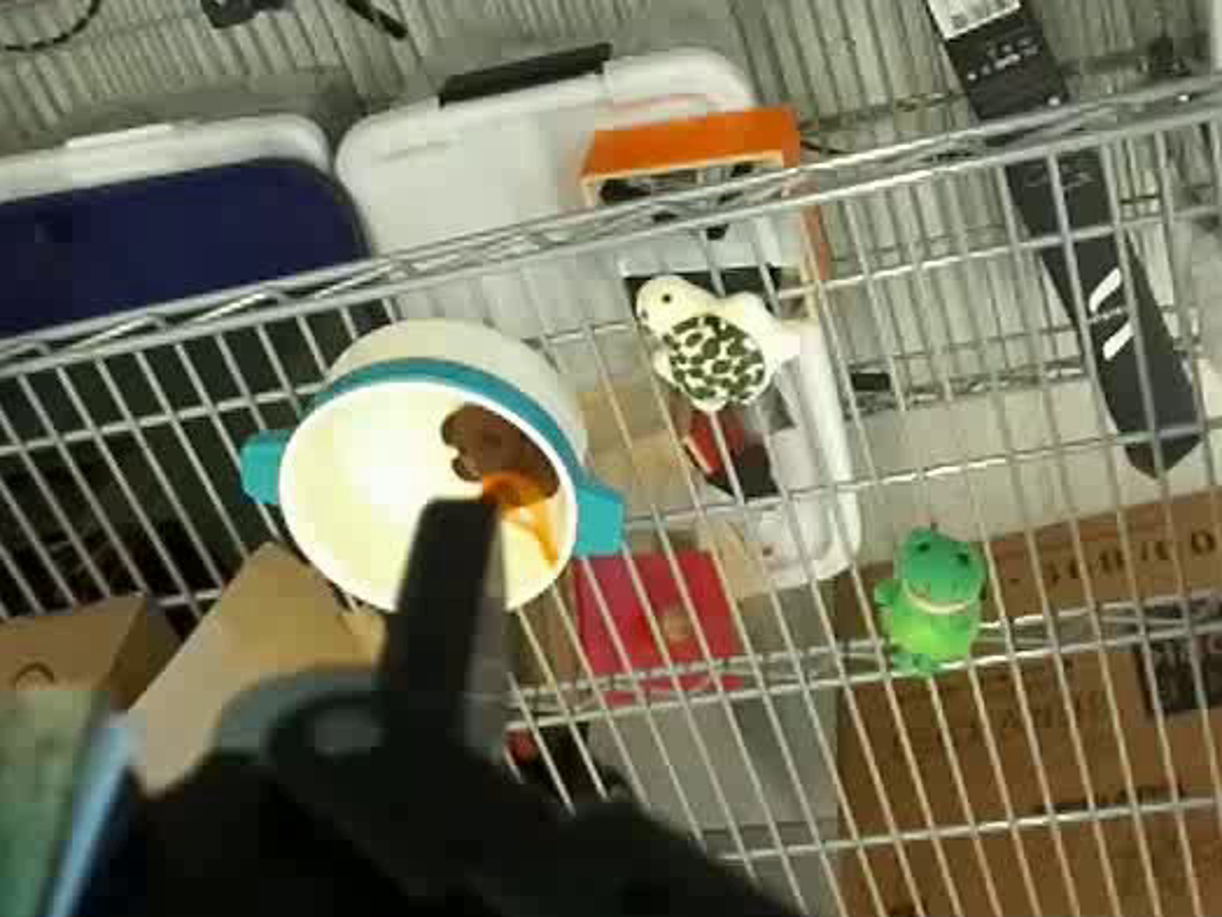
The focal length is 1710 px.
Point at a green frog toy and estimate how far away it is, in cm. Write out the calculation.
Location: (933, 591)
Opposite edges: (916, 674), (938, 533)
Size in the image = sqrt((938 - 916)^2 + (674 - 533)^2) = 143 px
Actual size: about 6.5 cm
Distance from the camera = focal length * actual size / size in the image = 1710 * 6.5 / 143 = 77.7 cm
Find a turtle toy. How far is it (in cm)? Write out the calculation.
Location: (717, 334)
Opposite edges: (644, 282), (767, 386)
Size in the image = sqrt((767 - 644)^2 + (386 - 282)^2) = 161 px
Actual size: about 6.5 cm
Distance from the camera = focal length * actual size / size in the image = 1710 * 6.5 / 161 = 69.0 cm
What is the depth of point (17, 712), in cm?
11.1
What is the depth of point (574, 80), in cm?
110.2
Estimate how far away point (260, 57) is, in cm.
139.7
